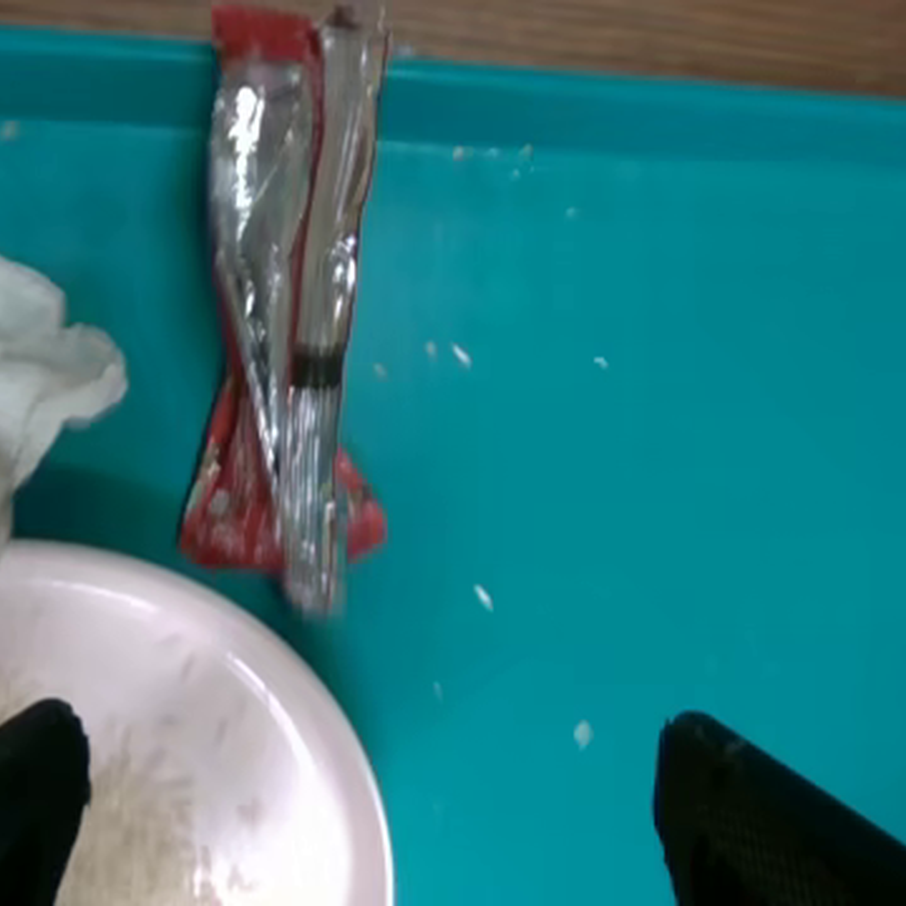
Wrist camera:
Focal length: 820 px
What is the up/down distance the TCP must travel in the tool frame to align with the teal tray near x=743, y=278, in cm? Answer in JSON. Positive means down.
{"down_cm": -1.4}

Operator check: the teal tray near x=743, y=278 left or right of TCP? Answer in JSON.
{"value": "right"}

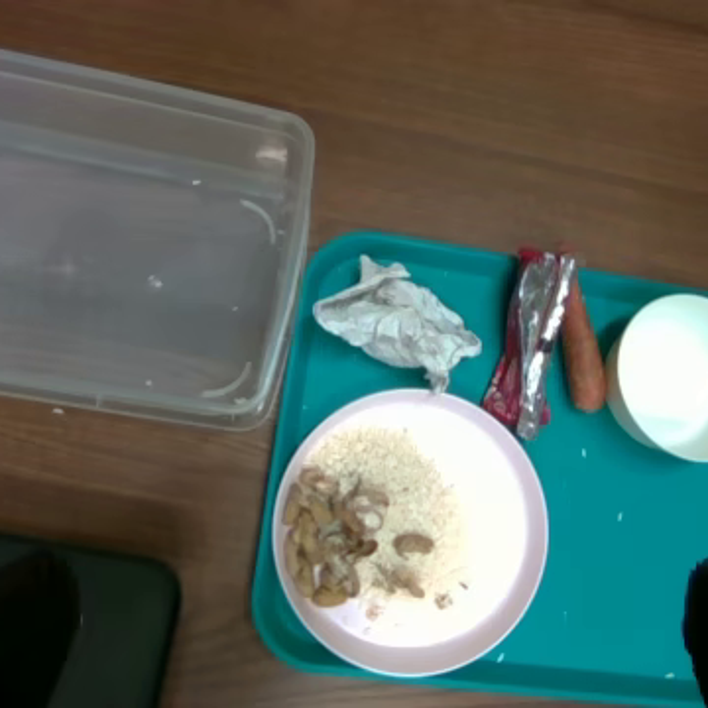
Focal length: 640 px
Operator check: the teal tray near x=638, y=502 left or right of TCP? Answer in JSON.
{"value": "right"}

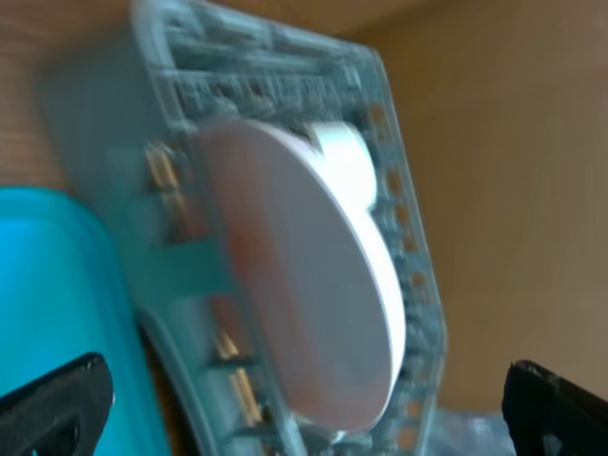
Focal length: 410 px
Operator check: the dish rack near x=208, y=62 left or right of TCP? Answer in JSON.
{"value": "left"}

